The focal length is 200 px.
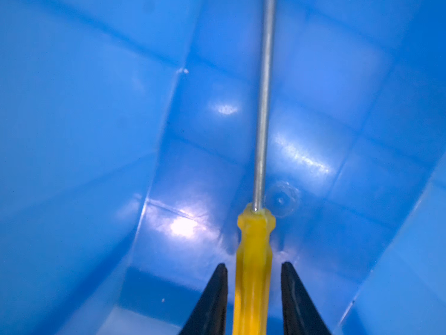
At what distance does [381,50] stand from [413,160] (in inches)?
2.02

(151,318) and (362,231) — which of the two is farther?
(151,318)

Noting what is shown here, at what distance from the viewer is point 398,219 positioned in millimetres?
95

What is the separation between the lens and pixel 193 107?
92mm

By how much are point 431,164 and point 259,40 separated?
9.9 cm

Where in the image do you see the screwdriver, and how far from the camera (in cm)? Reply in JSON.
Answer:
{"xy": [254, 233], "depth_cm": 8.8}

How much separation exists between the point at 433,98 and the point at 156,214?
0.467ft

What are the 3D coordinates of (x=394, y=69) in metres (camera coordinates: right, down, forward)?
(0.074, -0.040, 0.077)

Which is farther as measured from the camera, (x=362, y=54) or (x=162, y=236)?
(x=162, y=236)

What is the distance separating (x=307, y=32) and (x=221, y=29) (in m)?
0.036

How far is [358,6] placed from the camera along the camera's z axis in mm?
73

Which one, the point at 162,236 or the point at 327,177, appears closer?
the point at 327,177

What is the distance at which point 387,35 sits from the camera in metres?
0.074

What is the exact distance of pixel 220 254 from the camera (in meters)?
0.115

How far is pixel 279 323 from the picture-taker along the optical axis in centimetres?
12.4

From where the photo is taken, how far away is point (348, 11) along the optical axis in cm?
7.4

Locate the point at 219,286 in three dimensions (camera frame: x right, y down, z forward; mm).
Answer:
(-1, 42, 79)

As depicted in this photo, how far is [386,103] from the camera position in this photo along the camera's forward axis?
0.264 ft

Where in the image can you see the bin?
(43, 125)
